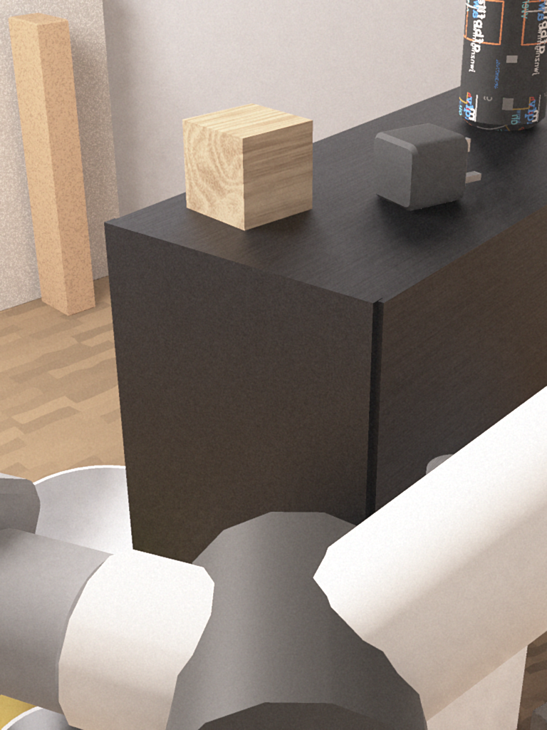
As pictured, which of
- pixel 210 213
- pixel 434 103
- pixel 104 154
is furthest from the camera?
pixel 104 154

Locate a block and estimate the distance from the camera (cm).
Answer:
[248,165], 60.5 cm

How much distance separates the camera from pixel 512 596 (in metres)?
0.323

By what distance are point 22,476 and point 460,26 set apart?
198.6 cm

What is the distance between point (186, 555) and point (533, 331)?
26.7cm

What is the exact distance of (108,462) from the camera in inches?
88.81

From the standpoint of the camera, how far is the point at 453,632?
0.321 m

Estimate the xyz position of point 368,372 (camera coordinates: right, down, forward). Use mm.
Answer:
(48, 4, 548)

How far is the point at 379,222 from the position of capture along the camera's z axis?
0.631m

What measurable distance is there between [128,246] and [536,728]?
0.455m

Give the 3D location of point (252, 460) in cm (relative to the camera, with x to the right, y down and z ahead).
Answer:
(-1.2, 5.5, 63.0)

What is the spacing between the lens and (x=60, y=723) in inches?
27.98

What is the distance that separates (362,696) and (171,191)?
309.7 centimetres

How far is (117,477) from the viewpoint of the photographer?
0.986 meters

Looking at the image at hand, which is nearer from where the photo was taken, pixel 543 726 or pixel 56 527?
pixel 543 726

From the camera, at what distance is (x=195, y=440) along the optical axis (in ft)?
2.153

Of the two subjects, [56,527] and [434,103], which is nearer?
[434,103]

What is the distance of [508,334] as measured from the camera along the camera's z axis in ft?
2.180
